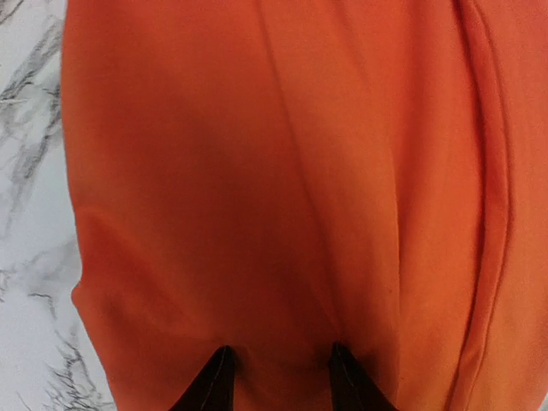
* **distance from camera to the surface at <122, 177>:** 8.5 centimetres
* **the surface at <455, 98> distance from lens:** 8.2 centimetres
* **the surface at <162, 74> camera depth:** 8.2 centimetres
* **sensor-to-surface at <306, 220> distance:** 8.8 centimetres
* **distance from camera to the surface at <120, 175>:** 8.5 centimetres
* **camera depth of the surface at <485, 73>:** 7.9 centimetres
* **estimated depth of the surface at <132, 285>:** 9.0 centimetres
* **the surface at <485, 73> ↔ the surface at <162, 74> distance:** 11.3 centimetres
